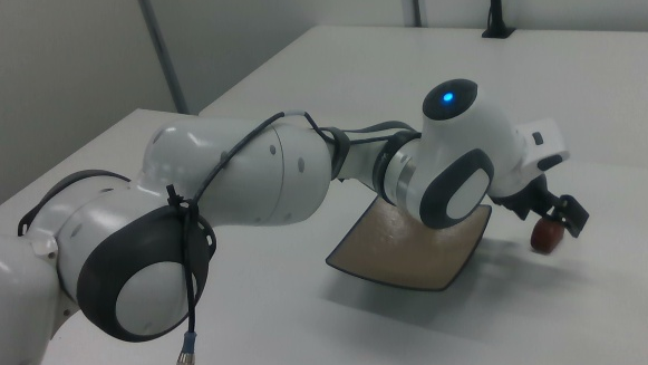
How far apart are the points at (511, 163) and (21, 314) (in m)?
0.574
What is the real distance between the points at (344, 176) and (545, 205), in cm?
29.6
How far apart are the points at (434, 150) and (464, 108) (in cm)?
6.0
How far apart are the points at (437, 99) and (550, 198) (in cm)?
25.5
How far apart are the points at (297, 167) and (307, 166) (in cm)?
1.2
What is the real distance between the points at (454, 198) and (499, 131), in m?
0.100
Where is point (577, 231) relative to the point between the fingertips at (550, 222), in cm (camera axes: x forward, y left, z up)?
-5.4, -2.4, -0.9
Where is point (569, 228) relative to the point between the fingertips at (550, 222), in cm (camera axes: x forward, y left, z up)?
-6.8, -0.8, -0.3
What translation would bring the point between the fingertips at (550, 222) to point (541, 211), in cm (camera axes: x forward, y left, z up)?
-7.6, 3.5, 2.2
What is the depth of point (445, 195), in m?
0.797
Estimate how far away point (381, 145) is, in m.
0.869
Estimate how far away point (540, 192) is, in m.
0.929
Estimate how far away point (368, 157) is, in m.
0.871
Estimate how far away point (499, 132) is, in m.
0.819
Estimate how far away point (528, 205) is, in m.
0.934
